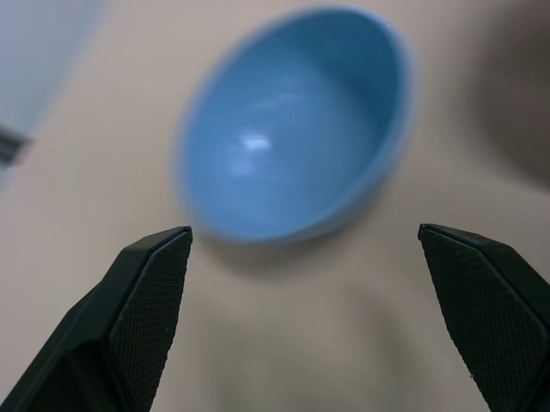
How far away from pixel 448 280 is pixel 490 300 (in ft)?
0.057

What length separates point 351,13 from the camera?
0.165m

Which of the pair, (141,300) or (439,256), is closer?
(141,300)

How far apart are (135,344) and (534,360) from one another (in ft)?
0.240

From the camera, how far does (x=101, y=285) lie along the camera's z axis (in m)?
0.067

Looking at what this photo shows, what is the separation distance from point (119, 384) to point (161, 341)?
0.057 feet

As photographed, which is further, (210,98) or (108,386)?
(210,98)

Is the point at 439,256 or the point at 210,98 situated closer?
the point at 439,256

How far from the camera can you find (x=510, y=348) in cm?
6.5

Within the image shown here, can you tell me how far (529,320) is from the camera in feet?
0.198

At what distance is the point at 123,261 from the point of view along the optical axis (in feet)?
0.240

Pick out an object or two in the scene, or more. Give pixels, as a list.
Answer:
- blue bowl (292,163)

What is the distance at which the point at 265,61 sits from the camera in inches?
8.33

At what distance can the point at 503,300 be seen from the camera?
0.219 feet

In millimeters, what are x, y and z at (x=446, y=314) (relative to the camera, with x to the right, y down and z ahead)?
(45, 28, 89)

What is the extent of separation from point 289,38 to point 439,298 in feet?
0.551

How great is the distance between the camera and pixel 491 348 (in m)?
0.070

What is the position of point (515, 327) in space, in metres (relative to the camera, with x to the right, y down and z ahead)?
(0.046, 0.023, 0.064)
